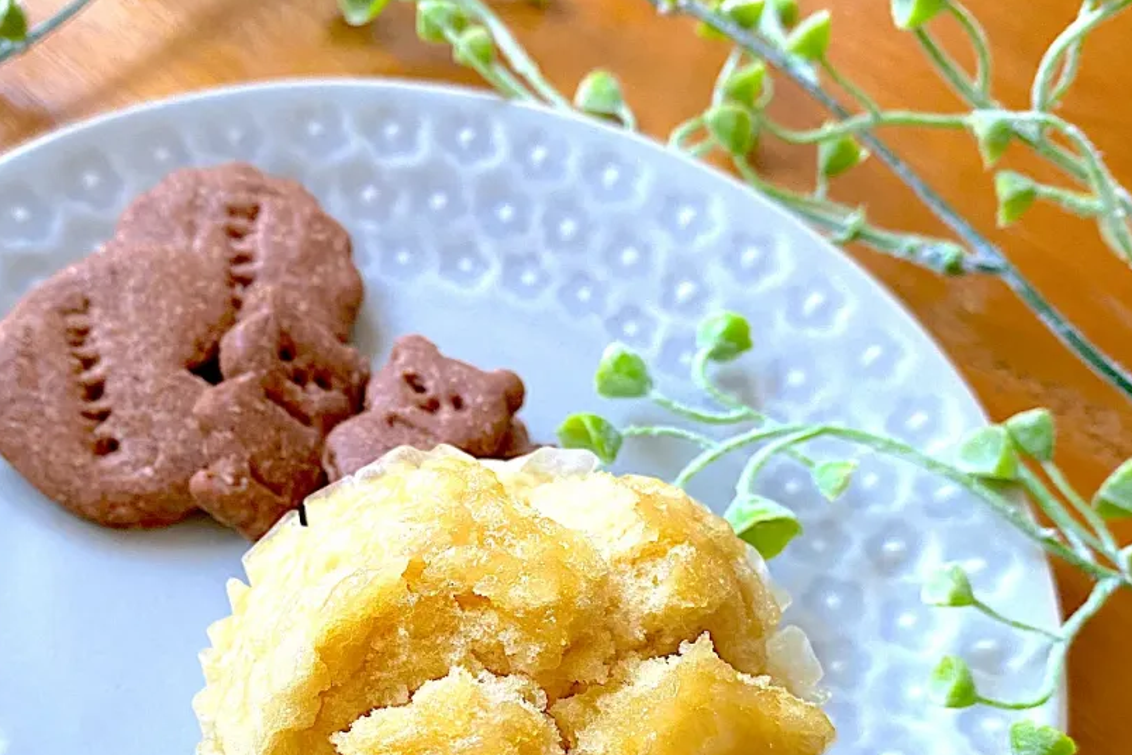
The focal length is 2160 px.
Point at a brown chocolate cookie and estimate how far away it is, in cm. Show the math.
Position in the image: (107, 383)
Edge pixels: (54, 499), (165, 250)
Span in pixels = √((165 - 54)² + (499 - 250)²) = 273 px
Actual span ≈ 3.8 cm
Depth = focal length × actual span / span in pixels = 2160 × 3.8 / 273 = 30.1 cm
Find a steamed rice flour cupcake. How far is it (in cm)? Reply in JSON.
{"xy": [511, 751], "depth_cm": 23.2}
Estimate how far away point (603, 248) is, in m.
0.321
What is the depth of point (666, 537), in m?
0.249
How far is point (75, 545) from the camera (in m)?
0.294
